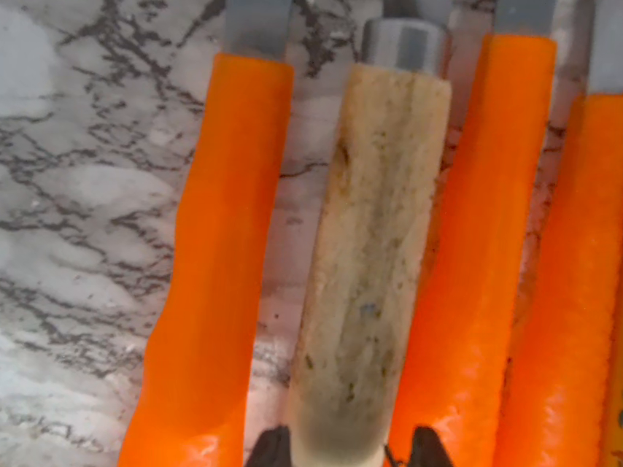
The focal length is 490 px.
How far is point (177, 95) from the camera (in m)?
0.10
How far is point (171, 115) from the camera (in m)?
0.10
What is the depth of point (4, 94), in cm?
10.0
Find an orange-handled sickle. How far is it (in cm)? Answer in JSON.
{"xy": [556, 392], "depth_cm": 11.3}
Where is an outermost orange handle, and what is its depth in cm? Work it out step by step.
Pixel: (182, 447)
Opposite edges: (157, 322), (252, 345)
Apparent span = √((252 - 157)² + (345 - 322)²) = 98 px
Actual span ≈ 2.0 cm
Distance = focal length × actual span / apparent span = 490 × 2.0 / 98 = 10.0 cm
